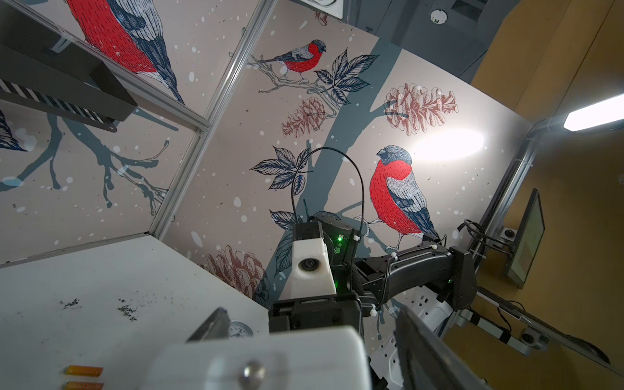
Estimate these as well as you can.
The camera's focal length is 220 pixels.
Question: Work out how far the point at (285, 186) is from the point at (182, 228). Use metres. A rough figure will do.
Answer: around 0.42 m

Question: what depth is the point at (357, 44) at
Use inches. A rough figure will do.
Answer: around 30 in

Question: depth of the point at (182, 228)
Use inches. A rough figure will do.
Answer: around 32 in

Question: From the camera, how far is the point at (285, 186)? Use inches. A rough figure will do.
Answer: around 31 in

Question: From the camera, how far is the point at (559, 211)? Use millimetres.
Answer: around 752 mm

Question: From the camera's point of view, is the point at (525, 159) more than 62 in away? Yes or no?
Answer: no

